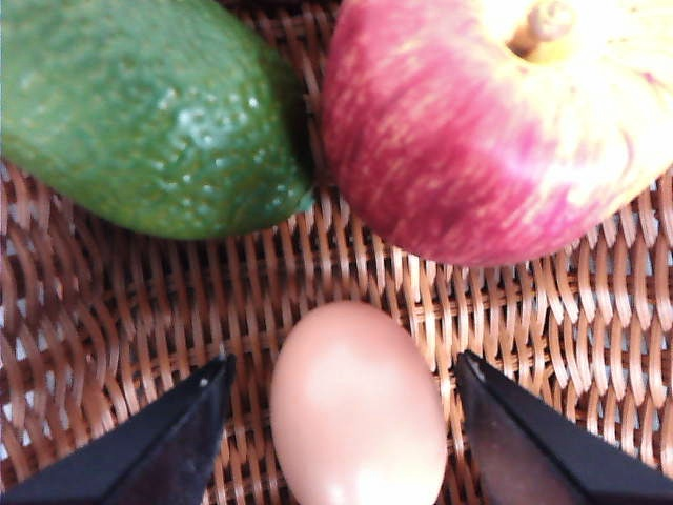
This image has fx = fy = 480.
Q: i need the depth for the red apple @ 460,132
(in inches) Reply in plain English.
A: The depth of the red apple @ 460,132 is 2.8in.
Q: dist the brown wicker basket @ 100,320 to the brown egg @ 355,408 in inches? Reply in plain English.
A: The distance from the brown wicker basket @ 100,320 to the brown egg @ 355,408 is 3.0in.
